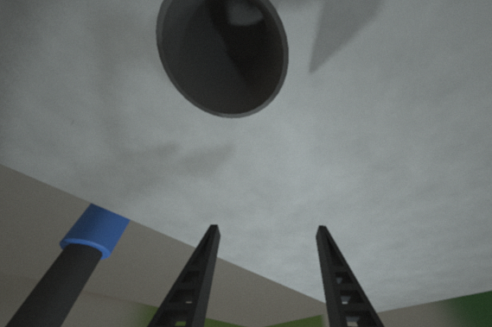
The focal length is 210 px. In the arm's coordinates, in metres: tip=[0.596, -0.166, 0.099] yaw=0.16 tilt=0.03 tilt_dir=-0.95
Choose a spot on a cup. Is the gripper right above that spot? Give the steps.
Cup: pixel (222, 43)
Going straight down, the gripper lands at: (268, 116)
Offset right in the picture ≈ -0.043 m
Offset up in the picture ≈ 0.076 m
Picture right, in the arm's axes = (cos(yaw), sin(yaw)) = (cos(0.16), sin(0.16)) = (0.987, 0.159)
Picture up, in the arm's axes = (-sin(yaw), cos(yaw)) = (-0.159, 0.987)
Move = offset right × picture right + offset up × picture up = -0.043 × (0.987, 0.159) + 0.076 × (-0.159, 0.987) = (-0.055, 0.068) m
Target = tip + move = (0.596, -0.166) + (-0.055, 0.068) = (0.541, -0.098) m
Length of the move = √((-0.055)² + 0.068²) = 0.087 m
Lined up (within 0.02 m)? 0.087 ≥ 0.02, so no
